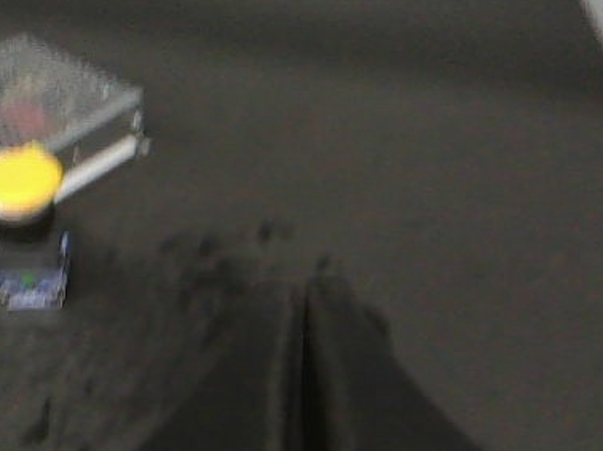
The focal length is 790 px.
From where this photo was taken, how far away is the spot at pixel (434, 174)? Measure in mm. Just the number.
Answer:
529
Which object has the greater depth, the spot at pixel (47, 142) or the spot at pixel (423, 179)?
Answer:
spot at pixel (423, 179)
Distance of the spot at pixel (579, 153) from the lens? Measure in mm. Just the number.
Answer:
567
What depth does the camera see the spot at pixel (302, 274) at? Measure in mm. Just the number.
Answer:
443
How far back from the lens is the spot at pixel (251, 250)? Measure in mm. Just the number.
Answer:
452
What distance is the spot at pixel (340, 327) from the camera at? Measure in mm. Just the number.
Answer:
102
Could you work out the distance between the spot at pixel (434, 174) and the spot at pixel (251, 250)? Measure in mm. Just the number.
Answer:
149
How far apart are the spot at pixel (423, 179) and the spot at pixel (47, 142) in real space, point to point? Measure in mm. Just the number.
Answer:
239
